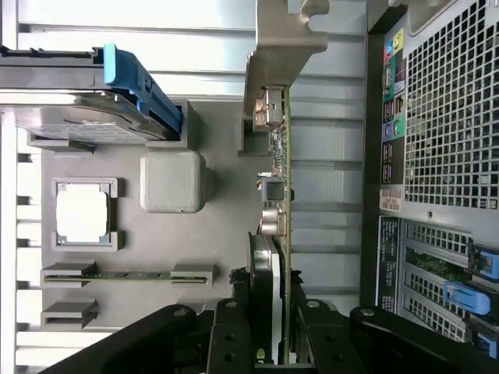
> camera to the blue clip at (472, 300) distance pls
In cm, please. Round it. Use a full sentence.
The range from the camera to the blue clip at (472, 300) is 15 cm.
